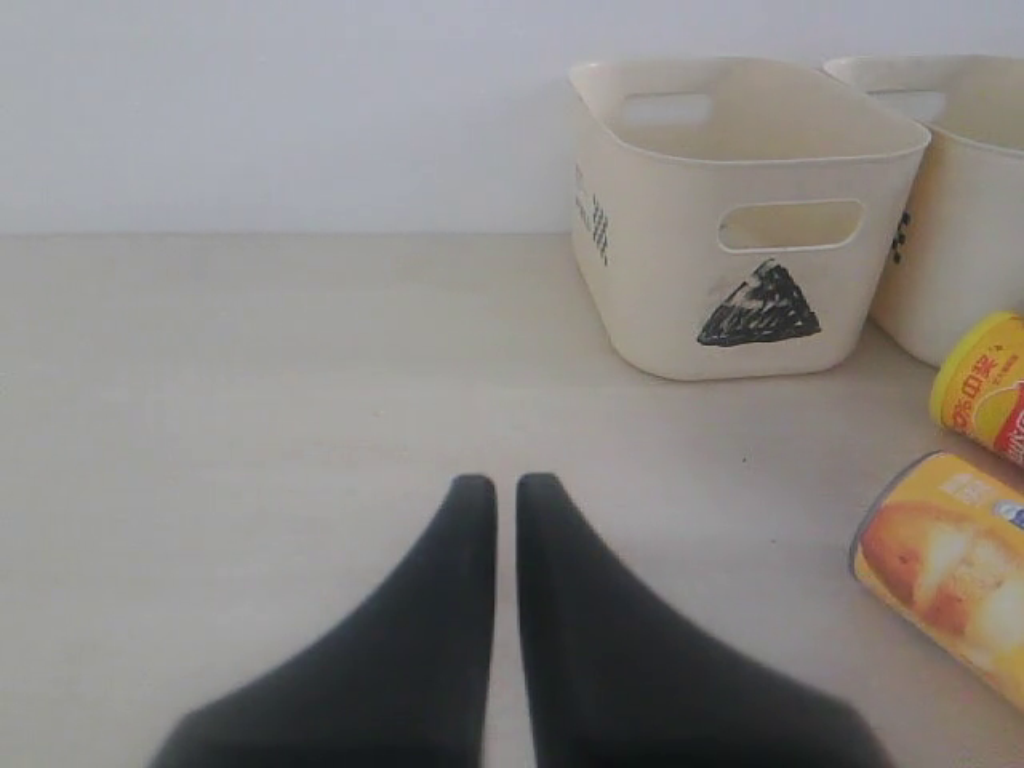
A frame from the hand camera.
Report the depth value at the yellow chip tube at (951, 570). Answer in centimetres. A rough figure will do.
Its depth is about 29 centimetres.
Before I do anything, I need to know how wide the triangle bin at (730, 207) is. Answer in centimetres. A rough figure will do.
22 centimetres wide.
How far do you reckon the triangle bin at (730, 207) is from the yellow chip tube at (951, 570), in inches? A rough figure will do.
Best guess: 8 inches.
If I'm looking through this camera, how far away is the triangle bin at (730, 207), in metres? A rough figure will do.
The camera is 0.40 metres from the triangle bin at (730, 207).
